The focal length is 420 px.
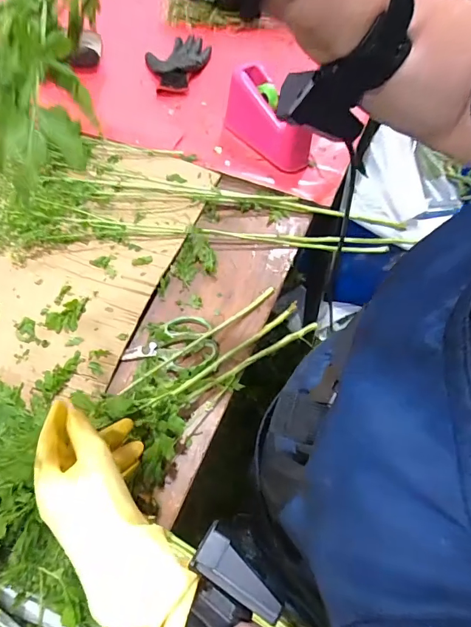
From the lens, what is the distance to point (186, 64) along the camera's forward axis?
1.010 metres

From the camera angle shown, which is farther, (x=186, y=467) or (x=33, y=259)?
(x=33, y=259)

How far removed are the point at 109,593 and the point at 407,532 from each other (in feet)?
0.730

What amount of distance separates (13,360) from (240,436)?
0.906 metres

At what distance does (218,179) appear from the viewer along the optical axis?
828mm

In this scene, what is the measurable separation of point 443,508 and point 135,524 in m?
0.227

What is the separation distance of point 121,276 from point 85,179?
0.750 ft

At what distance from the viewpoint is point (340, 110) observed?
369mm

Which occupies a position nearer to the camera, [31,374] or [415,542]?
[415,542]

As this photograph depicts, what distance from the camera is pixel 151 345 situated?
63.9cm

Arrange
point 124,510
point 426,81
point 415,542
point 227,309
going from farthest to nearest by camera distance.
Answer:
1. point 227,309
2. point 426,81
3. point 124,510
4. point 415,542

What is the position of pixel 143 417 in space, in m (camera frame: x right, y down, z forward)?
(-0.115, 0.129, 0.488)

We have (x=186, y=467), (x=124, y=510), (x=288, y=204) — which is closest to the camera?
(x=124, y=510)

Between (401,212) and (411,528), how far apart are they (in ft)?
3.559

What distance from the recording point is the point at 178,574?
0.288 m

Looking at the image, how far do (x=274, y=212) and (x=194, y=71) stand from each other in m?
0.455

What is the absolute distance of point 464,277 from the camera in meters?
0.228

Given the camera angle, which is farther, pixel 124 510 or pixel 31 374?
pixel 31 374

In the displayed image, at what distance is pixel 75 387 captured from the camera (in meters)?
0.595

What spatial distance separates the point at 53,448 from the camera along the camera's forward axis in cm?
36.1

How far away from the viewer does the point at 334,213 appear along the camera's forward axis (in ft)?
2.682

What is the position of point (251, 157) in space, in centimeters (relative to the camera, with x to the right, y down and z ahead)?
(2.3, -30.8, 88.0)

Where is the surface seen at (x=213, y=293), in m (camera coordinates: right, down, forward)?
(-0.042, -0.030, 0.712)
